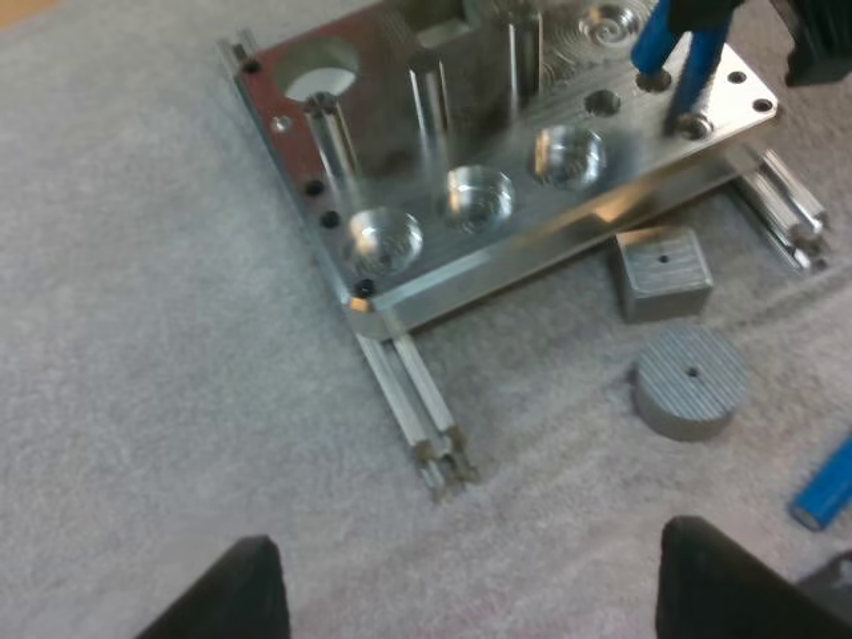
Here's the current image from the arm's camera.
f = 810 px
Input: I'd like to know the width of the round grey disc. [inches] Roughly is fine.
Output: 2 inches
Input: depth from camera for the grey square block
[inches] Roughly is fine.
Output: 16 inches
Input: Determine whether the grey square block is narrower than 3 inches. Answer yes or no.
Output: Yes
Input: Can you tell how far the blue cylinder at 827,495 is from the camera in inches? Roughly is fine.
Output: 14 inches
